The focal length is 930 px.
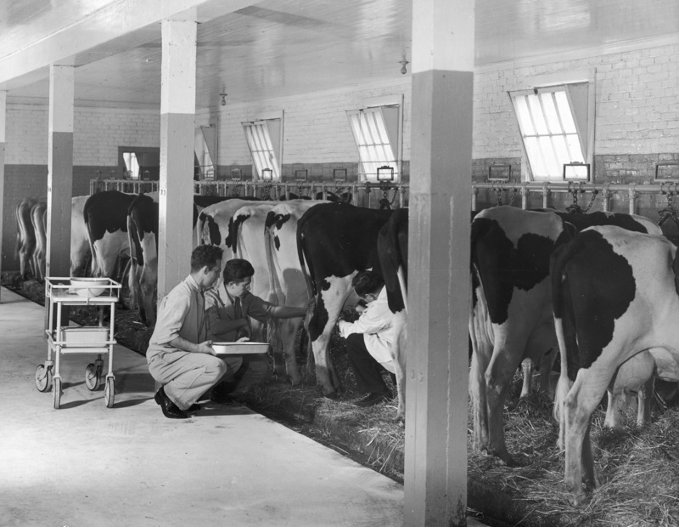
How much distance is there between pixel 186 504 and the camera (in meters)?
4.65

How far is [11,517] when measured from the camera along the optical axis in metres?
4.42

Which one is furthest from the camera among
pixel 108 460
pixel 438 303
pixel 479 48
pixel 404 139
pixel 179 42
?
pixel 404 139

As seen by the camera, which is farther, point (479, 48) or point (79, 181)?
point (79, 181)

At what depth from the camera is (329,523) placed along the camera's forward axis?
4414mm

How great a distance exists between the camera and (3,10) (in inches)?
340

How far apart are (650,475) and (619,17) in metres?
5.62

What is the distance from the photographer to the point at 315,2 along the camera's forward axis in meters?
8.45

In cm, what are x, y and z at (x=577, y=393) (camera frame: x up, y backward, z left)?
(-64, -461, -118)

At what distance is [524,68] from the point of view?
39.5 feet

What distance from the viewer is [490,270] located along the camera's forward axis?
18.1 ft

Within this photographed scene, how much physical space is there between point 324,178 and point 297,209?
27.1ft

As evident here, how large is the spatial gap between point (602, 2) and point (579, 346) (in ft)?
15.4

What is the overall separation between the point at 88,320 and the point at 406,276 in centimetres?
631

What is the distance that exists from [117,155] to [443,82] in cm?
1684

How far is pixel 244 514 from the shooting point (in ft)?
14.8

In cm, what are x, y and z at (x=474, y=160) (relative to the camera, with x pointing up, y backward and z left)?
(142, -1281, -185)

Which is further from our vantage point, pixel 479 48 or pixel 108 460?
pixel 479 48

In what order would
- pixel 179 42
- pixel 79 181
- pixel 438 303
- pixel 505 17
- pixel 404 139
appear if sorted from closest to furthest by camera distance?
1. pixel 438 303
2. pixel 179 42
3. pixel 505 17
4. pixel 404 139
5. pixel 79 181

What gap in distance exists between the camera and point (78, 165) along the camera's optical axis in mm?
19734

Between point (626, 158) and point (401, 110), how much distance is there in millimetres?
4249

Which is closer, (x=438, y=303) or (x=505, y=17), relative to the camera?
(x=438, y=303)

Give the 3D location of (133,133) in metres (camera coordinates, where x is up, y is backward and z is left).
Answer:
(2.83, -20.19, 4.47)
